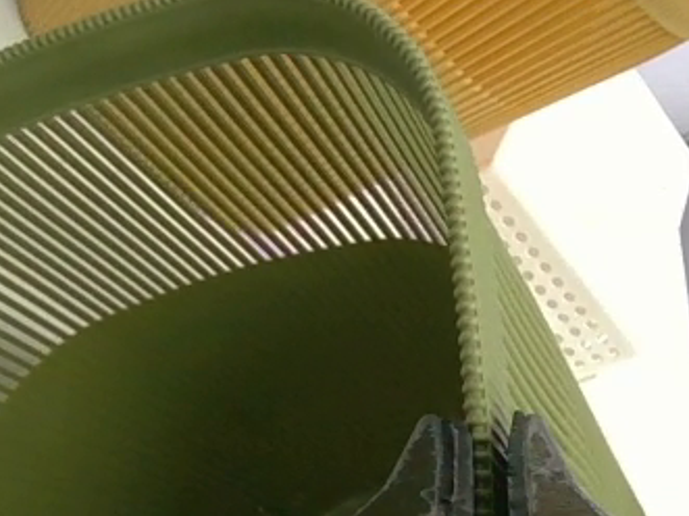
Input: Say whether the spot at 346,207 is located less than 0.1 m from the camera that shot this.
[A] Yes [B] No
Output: B
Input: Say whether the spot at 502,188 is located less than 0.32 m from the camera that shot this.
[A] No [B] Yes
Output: A
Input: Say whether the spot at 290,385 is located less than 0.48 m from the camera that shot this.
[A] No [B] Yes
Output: B
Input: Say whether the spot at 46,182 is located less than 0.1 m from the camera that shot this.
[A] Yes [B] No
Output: B
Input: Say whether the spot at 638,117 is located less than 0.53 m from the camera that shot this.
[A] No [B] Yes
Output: A
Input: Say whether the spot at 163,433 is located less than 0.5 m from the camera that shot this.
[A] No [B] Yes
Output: B
